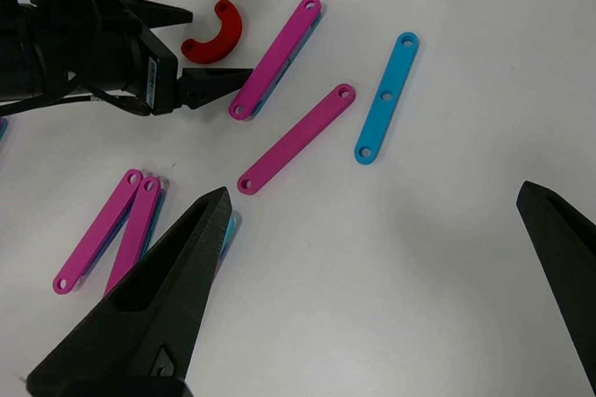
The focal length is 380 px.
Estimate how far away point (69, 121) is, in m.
0.383
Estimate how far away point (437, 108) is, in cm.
30.1
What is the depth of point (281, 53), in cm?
32.8
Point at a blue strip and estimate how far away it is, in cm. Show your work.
Pixel: (369, 143)
Edge pixels: (361, 164), (411, 33)
Apparent size = √((411 − 361)² + (164 − 33)²) = 140 px
Real size ≈ 11.9 cm
Distance = focal length × real size / apparent size = 380 × 11.9 / 140 = 32.3 cm
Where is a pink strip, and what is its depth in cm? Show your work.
Pixel: (338, 100)
Edge pixels: (240, 191), (352, 87)
Apparent size = √((352 − 240)² + (191 − 87)²) = 153 px
Real size ≈ 12.9 cm
Distance = focal length × real size / apparent size = 380 × 12.9 / 153 = 32.0 cm
